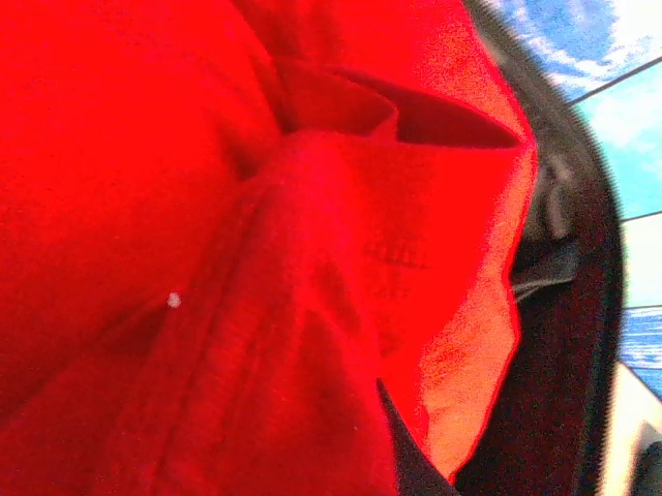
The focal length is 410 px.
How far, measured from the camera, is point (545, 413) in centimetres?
16.5

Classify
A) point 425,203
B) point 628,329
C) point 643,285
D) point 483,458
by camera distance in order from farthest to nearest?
point 628,329, point 643,285, point 483,458, point 425,203

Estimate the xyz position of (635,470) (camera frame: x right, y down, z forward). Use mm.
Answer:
(257, 189, 340)

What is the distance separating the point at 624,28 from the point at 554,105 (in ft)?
0.169

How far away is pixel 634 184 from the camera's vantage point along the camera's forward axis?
241 millimetres

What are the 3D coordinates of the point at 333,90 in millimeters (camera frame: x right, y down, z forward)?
(0, -50, 127)

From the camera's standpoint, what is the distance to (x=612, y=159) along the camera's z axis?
236 mm

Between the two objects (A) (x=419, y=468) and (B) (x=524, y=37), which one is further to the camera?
(B) (x=524, y=37)

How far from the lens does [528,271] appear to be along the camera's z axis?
20.7cm

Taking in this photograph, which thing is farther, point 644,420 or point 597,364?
point 644,420

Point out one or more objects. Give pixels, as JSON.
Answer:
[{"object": "bunched red cloth garment", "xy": [260, 259]}]

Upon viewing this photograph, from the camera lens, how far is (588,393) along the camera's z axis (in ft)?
0.522

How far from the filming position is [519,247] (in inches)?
8.46

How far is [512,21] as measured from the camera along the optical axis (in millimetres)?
204

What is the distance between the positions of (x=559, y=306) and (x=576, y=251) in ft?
0.099

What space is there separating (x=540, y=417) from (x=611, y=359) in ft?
0.123

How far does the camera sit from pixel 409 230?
0.111m

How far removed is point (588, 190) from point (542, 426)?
0.363ft
